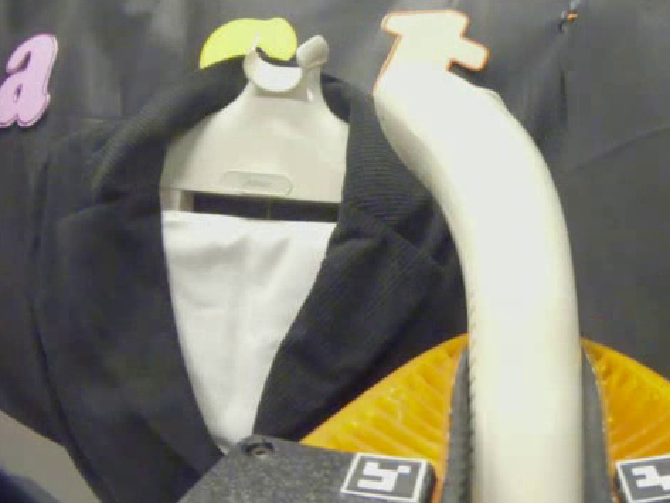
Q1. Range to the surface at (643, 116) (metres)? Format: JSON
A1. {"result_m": 0.470}

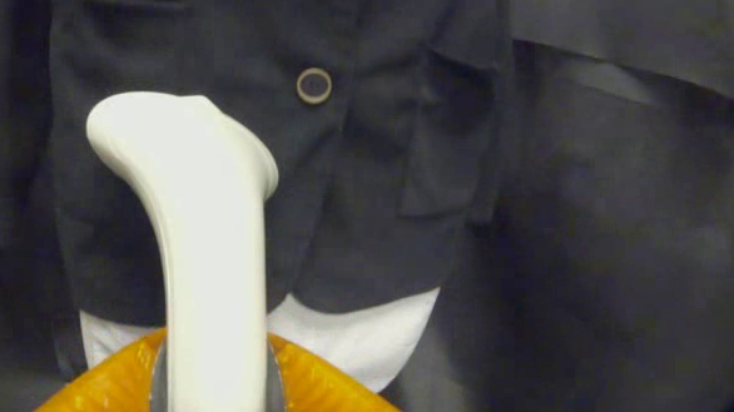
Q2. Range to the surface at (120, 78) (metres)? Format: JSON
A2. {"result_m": 0.180}

